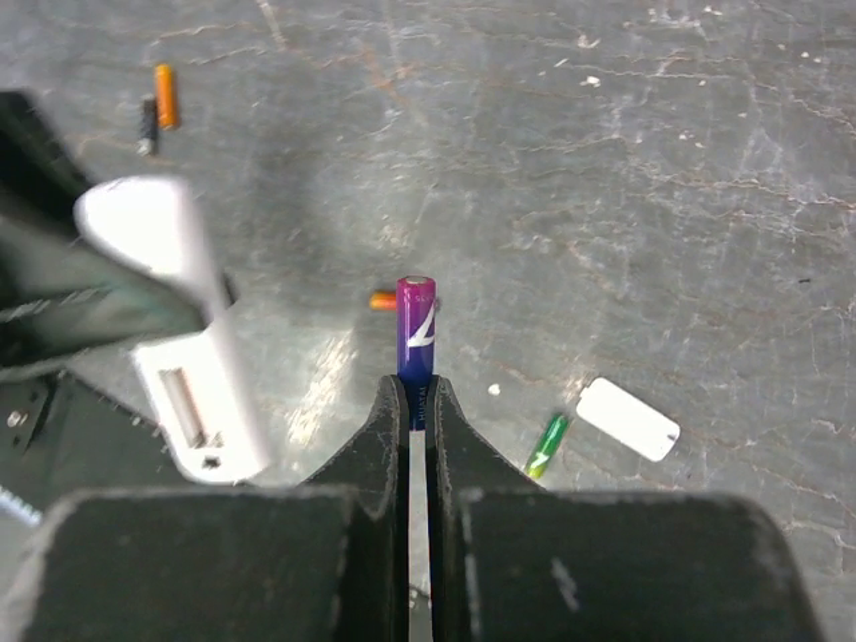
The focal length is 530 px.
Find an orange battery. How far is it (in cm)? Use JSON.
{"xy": [165, 79], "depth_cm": 37.1}
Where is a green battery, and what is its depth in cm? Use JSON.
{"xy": [549, 444], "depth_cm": 33.0}
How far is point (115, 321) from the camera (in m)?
0.200
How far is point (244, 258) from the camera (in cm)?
37.5
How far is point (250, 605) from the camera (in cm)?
3.0
